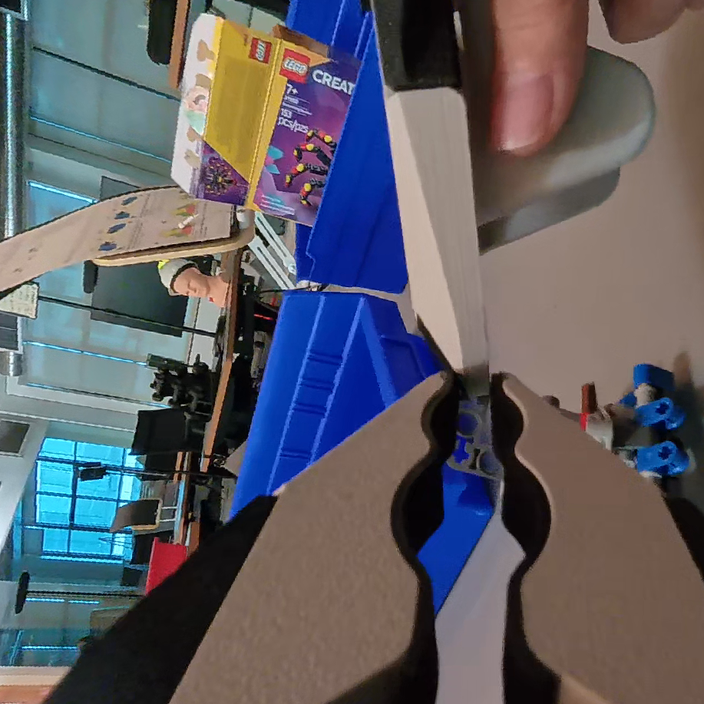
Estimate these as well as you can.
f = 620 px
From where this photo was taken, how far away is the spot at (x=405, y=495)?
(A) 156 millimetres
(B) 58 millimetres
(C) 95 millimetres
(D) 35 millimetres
C
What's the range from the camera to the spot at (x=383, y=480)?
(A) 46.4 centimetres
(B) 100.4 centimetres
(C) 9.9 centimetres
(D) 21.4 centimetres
C
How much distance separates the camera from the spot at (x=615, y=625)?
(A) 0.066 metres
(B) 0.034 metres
A
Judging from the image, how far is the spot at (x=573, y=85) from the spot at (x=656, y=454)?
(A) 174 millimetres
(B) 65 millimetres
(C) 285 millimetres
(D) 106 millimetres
D
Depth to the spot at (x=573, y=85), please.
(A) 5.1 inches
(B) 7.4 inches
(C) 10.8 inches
A
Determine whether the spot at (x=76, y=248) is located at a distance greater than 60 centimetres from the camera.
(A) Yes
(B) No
A
